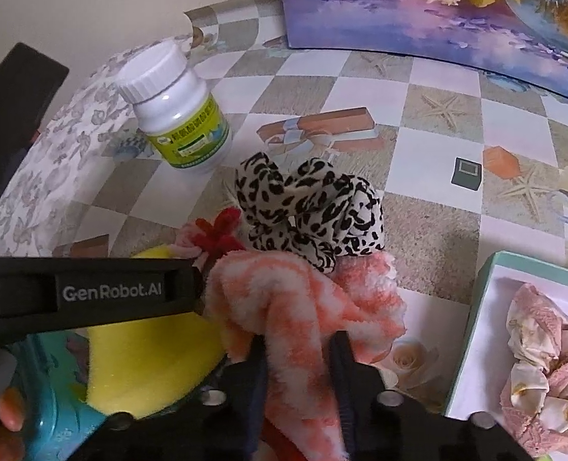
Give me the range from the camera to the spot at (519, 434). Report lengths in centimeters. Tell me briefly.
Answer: The estimated depth of the spot at (519, 434) from the camera is 8.7 cm.
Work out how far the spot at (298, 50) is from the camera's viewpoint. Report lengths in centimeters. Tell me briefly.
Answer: Relative to the camera, the spot at (298, 50) sits at a depth of 31.5 cm.
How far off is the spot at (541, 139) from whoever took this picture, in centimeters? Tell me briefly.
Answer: In camera coordinates, the spot at (541, 139) has a depth of 18.2 cm.
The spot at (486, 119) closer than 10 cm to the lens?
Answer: No
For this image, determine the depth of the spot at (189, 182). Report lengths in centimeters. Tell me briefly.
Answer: The z-distance from the camera to the spot at (189, 182) is 25.0 cm.
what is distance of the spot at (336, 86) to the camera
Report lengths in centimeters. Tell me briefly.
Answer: The range from the camera to the spot at (336, 86) is 26.3 cm.
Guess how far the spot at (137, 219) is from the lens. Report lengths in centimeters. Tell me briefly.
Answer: The spot at (137, 219) appears at a camera distance of 24.7 cm.
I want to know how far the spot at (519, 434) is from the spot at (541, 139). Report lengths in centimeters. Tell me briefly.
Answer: The distance of the spot at (519, 434) from the spot at (541, 139) is about 22.0 cm.
